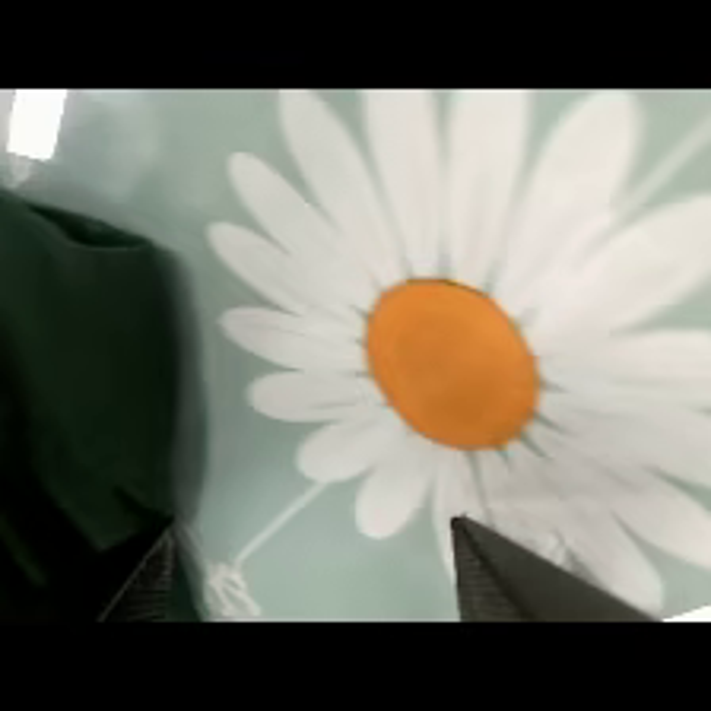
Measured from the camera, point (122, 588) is 15.0 cm away.
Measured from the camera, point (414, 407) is 17.1 cm away.
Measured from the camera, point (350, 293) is 16.4 cm away.
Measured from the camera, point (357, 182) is 14.9 cm away.
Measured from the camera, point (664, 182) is 11.8 cm away.
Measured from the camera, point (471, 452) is 16.9 cm away.
